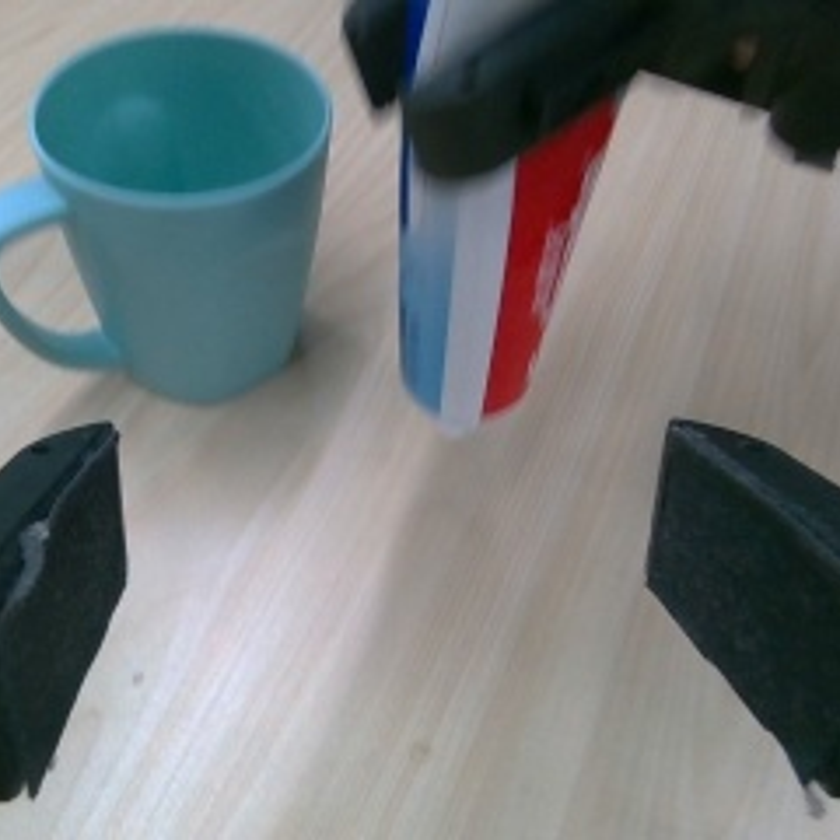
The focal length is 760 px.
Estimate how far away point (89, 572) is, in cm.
7.9
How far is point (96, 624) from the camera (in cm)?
8.2
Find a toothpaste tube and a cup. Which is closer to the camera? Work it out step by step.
Toothpaste tube: at (491, 222), depth ≈ 15.5 cm
Cup: at (176, 127), depth ≈ 26.6 cm
Depths: 15.5 < 26.6
Closer: toothpaste tube
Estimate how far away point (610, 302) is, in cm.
32.3
